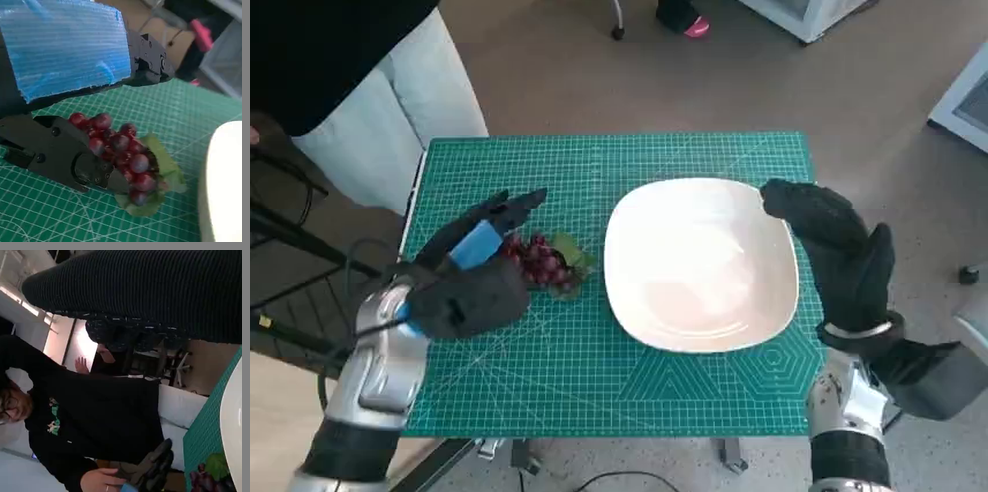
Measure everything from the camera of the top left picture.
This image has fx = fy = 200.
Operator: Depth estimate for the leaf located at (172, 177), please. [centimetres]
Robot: roughly 18.9 centimetres
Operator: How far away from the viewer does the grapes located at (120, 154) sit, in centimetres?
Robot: roughly 19.6 centimetres
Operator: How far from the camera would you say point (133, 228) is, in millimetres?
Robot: roughly 195 millimetres
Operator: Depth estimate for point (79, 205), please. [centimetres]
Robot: roughly 20.1 centimetres
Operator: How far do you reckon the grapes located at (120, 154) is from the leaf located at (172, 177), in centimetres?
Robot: roughly 5.6 centimetres
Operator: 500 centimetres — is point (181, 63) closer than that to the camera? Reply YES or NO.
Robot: YES
